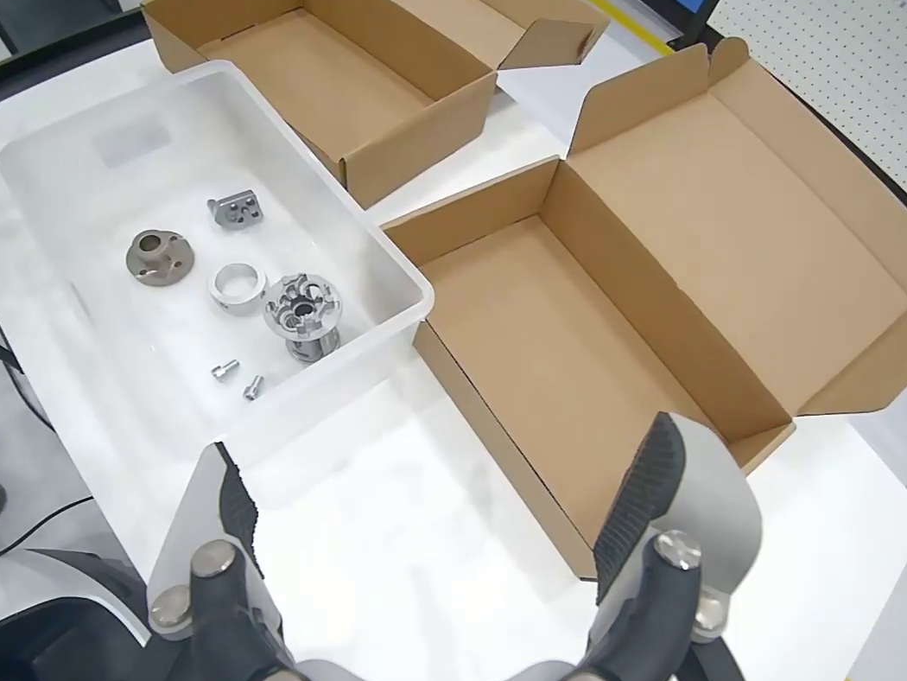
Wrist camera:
narrower than 3.7 cm, the flanged hub at pixel (160,261)?
A) No B) Yes
A) No
At what distance from the camera does the flanged hub at pixel (160,261) appear?
A) 34.8 cm B) 49.9 cm
A) 34.8 cm
How far does the small bracket at pixel (237,208) sit from the slotted cylinder at pixel (304,314)?
A) 15.8 cm B) 8.2 cm
A) 15.8 cm
